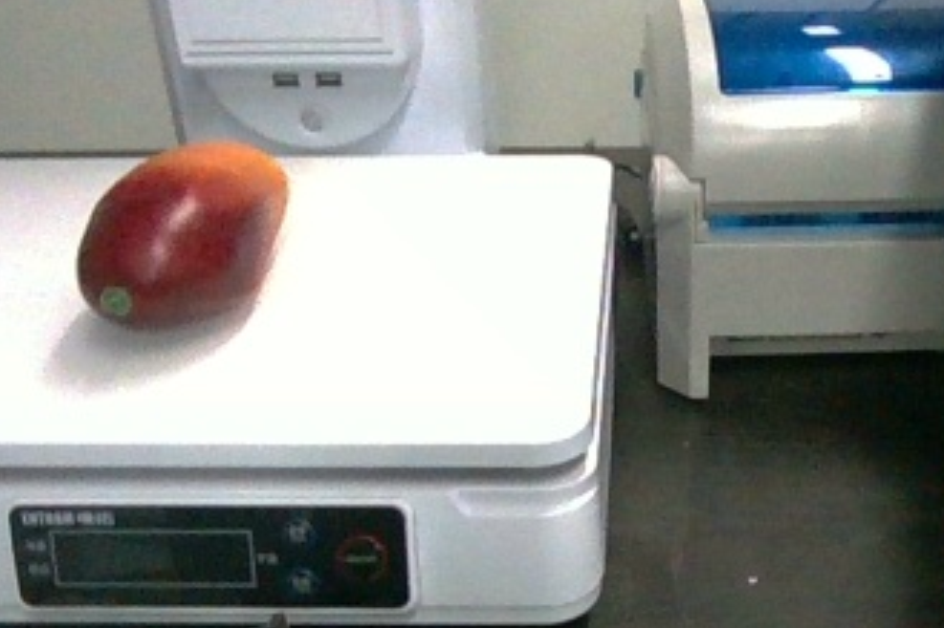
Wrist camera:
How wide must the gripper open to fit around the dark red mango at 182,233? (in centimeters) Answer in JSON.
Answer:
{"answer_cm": 6.4}
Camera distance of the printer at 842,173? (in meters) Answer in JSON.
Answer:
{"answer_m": 0.506}
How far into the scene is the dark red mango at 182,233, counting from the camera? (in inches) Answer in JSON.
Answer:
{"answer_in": 16.0}
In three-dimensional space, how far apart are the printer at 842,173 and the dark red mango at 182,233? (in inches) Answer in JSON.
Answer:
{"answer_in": 10.7}
